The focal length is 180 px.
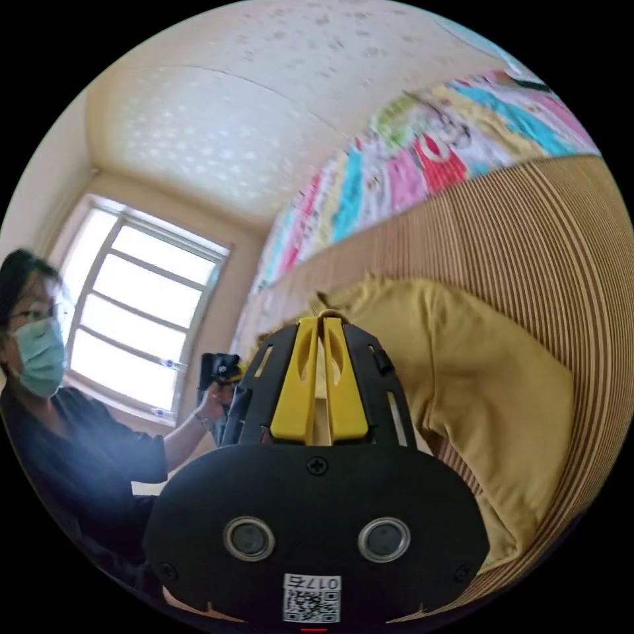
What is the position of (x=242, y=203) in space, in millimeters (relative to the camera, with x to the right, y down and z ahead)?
(-716, -1131, 1456)

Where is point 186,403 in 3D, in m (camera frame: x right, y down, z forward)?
(-1.370, 0.846, 1.540)

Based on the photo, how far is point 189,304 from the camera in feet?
5.486

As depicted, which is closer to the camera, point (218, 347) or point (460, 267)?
point (460, 267)

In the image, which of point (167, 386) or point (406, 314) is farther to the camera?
point (167, 386)

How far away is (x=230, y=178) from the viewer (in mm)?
1191

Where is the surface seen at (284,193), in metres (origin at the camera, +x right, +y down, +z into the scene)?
(-0.269, -1.064, 1.295)

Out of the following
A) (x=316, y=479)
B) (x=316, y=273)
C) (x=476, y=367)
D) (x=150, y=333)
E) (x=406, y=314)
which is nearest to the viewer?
(x=316, y=479)

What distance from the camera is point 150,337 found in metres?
1.443

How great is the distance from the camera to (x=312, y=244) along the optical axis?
0.687 metres

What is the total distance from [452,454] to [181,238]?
2.425 metres

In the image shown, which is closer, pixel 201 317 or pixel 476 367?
pixel 476 367

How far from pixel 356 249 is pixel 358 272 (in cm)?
7.9

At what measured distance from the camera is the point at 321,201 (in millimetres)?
777

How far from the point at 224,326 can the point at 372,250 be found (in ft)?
5.510

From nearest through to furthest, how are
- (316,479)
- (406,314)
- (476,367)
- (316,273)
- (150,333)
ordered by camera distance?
(316,479) → (476,367) → (406,314) → (316,273) → (150,333)

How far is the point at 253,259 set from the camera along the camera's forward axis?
1.847 metres

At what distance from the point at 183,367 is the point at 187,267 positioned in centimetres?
105.2

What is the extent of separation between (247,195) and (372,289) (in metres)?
1.648

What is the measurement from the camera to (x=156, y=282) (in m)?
1.491

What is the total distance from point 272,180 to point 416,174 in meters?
1.279

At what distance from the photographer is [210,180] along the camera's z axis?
120.9 cm

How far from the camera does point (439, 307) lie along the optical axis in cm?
23.4
